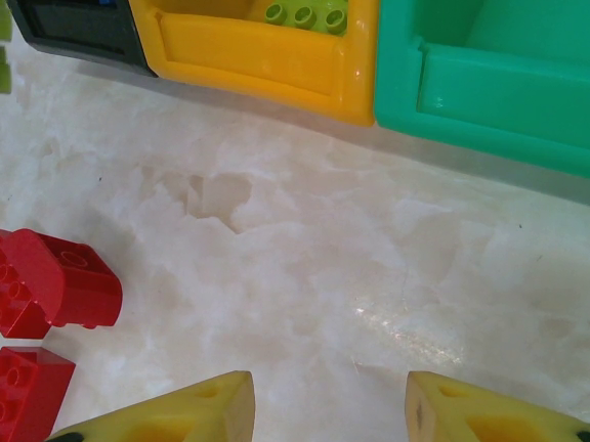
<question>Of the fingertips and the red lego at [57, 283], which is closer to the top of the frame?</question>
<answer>The red lego at [57, 283].</answer>
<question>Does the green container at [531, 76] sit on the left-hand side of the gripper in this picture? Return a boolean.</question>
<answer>False</answer>
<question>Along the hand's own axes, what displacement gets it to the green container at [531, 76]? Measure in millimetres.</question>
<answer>Right by 55 millimetres, up by 65 millimetres, forward by 48 millimetres.</answer>
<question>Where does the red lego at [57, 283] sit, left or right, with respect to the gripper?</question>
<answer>Left.</answer>
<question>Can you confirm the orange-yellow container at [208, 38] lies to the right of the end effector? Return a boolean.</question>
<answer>False</answer>
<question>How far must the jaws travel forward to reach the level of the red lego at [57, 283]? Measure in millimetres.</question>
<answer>About 83 millimetres.</answer>
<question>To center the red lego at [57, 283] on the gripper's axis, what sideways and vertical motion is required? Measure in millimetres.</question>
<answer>Left by 120 millimetres, down by 22 millimetres.</answer>
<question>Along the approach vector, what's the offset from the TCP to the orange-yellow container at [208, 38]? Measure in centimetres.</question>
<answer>About 11.6 centimetres.</answer>
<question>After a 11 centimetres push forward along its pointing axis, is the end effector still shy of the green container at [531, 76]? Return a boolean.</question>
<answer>False</answer>
